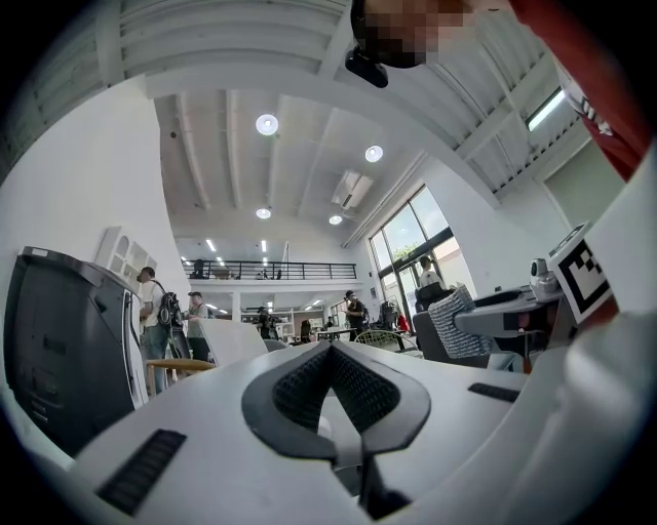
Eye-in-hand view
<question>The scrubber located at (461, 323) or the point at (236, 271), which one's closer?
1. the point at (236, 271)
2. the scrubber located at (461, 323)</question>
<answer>2.</answer>
